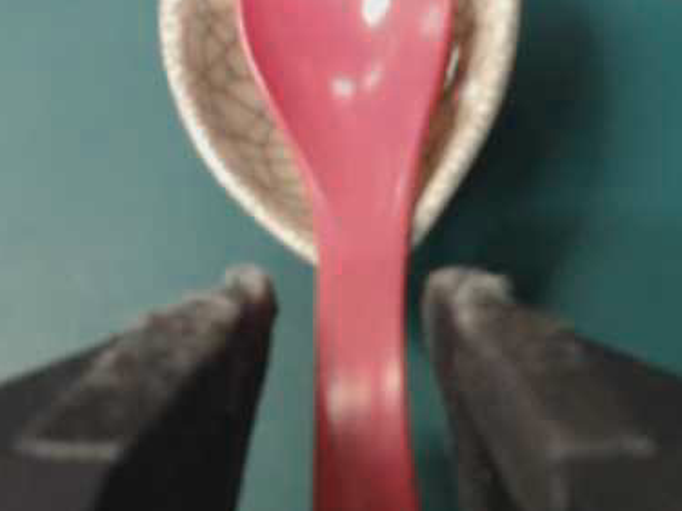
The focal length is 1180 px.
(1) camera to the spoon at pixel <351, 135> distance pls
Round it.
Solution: ~8 in.
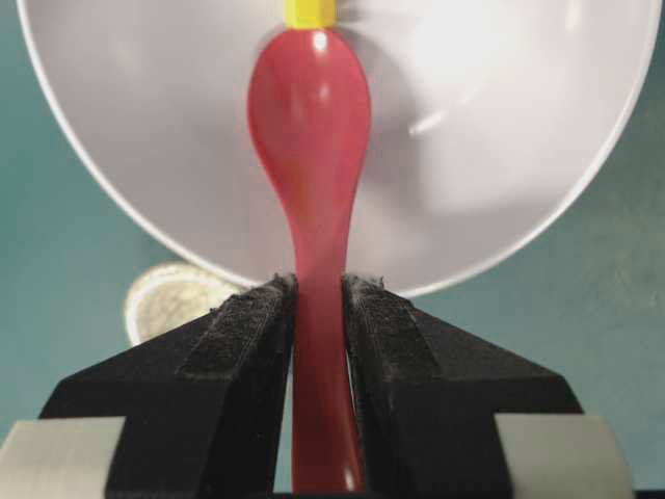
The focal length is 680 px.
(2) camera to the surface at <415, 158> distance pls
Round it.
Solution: ~8 in.
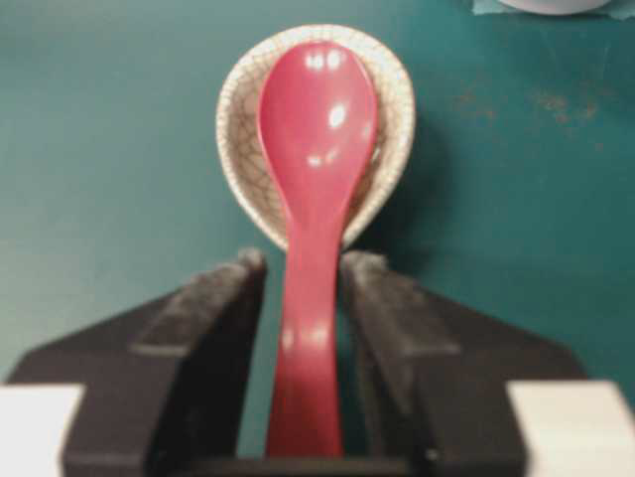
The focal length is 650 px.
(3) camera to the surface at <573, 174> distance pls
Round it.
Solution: ~9 in.
